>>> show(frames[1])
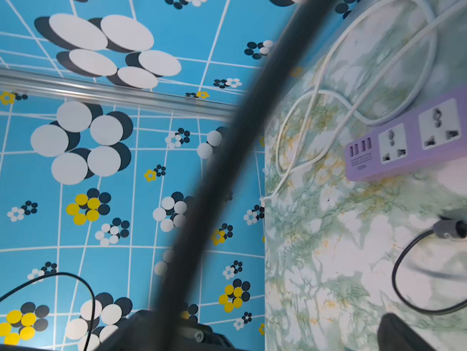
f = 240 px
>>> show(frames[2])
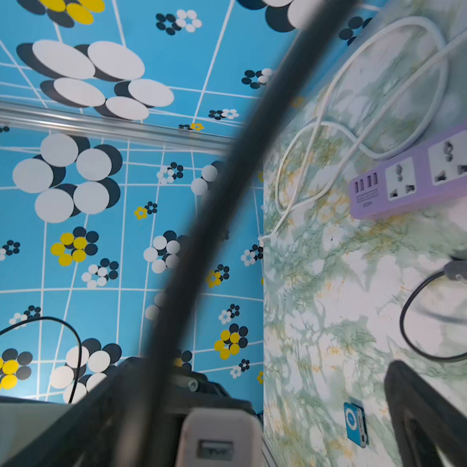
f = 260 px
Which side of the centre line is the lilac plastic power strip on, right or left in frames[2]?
right

